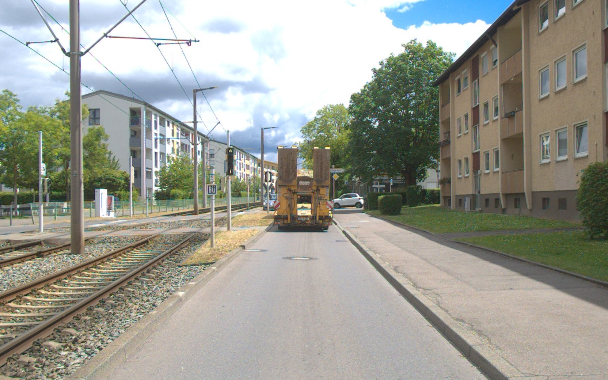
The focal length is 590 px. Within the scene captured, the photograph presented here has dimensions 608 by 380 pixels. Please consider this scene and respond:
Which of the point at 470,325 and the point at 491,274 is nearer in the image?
the point at 470,325

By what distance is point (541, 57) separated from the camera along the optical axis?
26.2 m

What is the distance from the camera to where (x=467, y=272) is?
35.4ft

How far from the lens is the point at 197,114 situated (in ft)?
153

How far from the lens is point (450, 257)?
13.2 m

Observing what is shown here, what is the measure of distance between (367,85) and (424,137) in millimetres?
7459

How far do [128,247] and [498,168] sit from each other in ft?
72.7

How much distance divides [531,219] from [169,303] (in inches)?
762

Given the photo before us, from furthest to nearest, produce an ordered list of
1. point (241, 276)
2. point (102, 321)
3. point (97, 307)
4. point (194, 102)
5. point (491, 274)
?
point (194, 102) → point (241, 276) → point (491, 274) → point (97, 307) → point (102, 321)

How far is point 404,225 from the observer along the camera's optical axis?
26352mm

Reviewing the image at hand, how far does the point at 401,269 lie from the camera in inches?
459

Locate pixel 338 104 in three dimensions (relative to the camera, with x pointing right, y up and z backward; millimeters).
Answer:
(4522, 10654, -77045)

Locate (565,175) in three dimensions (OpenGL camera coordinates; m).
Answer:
(10.57, 0.57, -23.81)

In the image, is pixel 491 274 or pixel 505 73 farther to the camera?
pixel 505 73

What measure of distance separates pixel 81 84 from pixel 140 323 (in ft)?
38.2

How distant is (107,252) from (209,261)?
6.14m

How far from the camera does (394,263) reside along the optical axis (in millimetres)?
12690

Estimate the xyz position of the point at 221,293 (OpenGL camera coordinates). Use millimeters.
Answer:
(-1307, -1557, -9308)

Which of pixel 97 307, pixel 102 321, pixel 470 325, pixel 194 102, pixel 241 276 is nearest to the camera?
pixel 470 325

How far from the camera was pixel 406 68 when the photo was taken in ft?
157

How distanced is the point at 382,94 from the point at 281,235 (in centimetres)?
3288

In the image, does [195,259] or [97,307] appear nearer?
[97,307]

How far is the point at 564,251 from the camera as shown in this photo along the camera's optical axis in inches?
501
